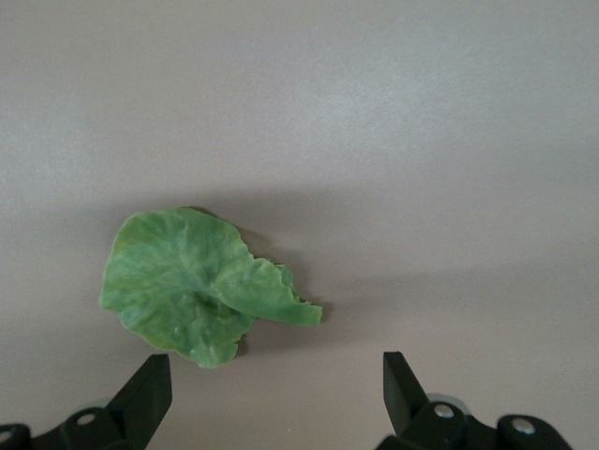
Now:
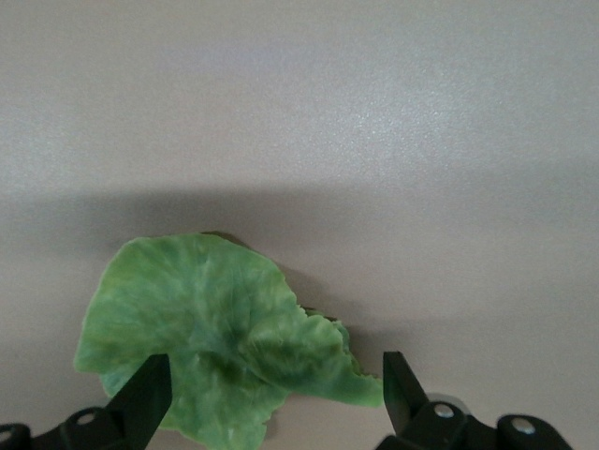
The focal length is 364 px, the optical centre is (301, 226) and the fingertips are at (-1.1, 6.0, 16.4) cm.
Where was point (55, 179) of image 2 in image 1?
[74, 174]
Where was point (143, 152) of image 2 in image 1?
[147, 146]
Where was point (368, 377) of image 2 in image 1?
[305, 303]
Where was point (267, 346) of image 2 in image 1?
[230, 283]
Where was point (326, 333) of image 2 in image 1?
[268, 270]
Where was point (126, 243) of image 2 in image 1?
[129, 217]
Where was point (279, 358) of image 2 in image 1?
[239, 292]
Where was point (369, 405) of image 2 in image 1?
[309, 324]
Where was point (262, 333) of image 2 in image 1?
[226, 274]
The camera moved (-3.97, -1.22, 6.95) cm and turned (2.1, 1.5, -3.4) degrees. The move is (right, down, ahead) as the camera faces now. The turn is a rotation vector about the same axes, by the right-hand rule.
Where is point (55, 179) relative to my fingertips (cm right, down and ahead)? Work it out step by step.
In image 1: (74, 174)
Lens distortion: small, but the parallax is too slight for a reliable depth
Depth ≈ 16.8 cm
Right of the camera = (x − centre x) × depth ÷ focal length = (55 − 301) × 16.8 ÷ 364 = -11.4 cm
Down from the camera = (y − centre y) × depth ÷ focal length = (179 − 226) × 16.8 ÷ 364 = -2.2 cm
Offset = (right, down, depth) − fingertips = (-11.4, -2.2, 16.8) − (-1.1, 6.0, 16.4) = (-10.3, -8.2, 0.4) cm
Between the fingers? no
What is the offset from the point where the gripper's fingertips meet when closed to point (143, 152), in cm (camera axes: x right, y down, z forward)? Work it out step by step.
In image 1: (147, 146)
Lens distortion: small
Without the rotation = (147, 146) rotated by (-2.1, -1.5, 3.4) degrees = (142, 150)
Disparity in y = 150 − 152 = -2 px, too small to triangulate
Depth ≈ 16.6 cm
Right of the camera = (x − centre x) × depth ÷ focal length = (143 − 301) × 16.6 ÷ 364 = -7.2 cm
Down from the camera = (y − centre y) × depth ÷ focal length = (152 − 226) × 16.6 ÷ 364 = -3.4 cm
Offset = (right, down, depth) − fingertips = (-7.2, -3.4, 16.6) − (-1.1, 6.0, 16.4) = (-6.1, -9.4, 0.2) cm
Between the fingers? no
